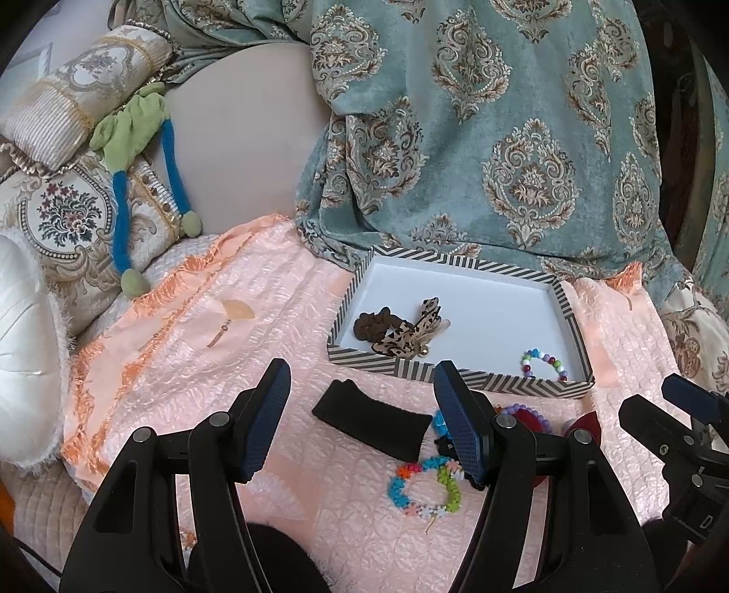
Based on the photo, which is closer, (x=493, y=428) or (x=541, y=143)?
(x=493, y=428)

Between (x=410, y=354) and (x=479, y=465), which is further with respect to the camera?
(x=410, y=354)

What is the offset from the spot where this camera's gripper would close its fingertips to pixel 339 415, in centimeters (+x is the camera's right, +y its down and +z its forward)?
(-2.0, 7.5, 11.7)

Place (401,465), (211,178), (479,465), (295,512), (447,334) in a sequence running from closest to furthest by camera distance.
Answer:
(479,465) → (295,512) → (401,465) → (447,334) → (211,178)

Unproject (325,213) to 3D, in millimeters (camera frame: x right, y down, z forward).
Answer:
(-67, -162, 514)

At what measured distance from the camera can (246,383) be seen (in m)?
0.270

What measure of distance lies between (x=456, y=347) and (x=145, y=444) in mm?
337

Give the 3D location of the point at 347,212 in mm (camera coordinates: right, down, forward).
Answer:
(-26, -167, 530)

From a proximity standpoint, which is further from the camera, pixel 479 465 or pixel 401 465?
pixel 401 465

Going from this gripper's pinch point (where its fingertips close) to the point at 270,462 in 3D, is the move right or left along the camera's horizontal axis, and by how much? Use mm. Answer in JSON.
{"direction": "left", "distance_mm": 85}

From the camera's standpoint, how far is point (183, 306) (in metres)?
0.400

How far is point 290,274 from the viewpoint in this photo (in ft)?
1.539

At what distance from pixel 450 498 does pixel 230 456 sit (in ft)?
0.705

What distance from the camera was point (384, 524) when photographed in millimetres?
178

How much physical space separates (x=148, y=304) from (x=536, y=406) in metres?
0.612

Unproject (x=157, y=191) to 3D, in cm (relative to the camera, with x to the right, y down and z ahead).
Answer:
(-55.7, -29.4, 58.3)

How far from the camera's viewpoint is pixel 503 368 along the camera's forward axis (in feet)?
1.005

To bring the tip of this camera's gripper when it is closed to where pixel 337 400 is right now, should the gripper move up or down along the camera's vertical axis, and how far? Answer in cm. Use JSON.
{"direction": "down", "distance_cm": 6.3}

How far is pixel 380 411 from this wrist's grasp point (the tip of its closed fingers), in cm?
13.8

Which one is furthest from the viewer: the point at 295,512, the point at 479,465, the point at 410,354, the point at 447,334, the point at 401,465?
the point at 447,334

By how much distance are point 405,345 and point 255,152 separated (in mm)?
563

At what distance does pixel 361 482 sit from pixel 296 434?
79mm

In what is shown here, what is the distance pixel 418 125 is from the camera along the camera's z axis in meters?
0.441

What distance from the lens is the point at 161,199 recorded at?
23.08 inches

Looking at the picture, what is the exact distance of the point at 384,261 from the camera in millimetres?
475

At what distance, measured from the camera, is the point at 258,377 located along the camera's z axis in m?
0.279

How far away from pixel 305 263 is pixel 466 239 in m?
0.302
